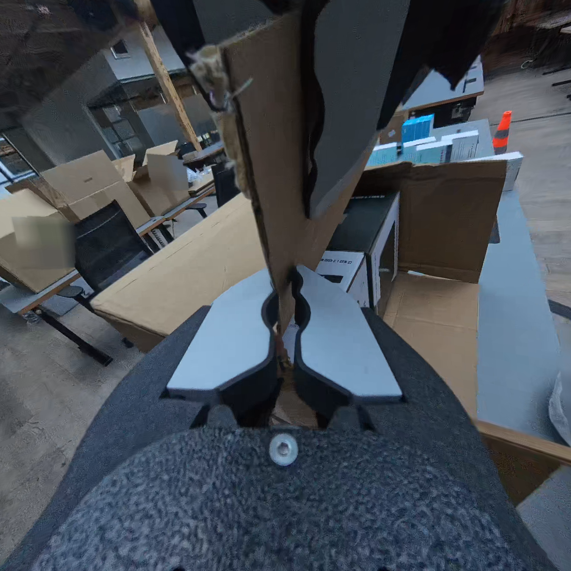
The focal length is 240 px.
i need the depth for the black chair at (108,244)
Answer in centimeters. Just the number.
157.5
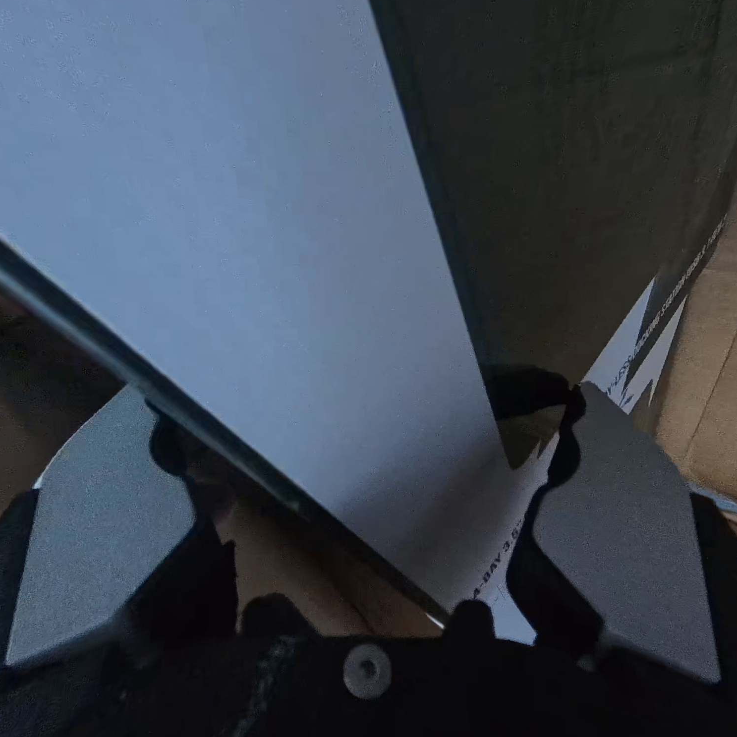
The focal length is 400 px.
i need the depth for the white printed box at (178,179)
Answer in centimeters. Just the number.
4.9
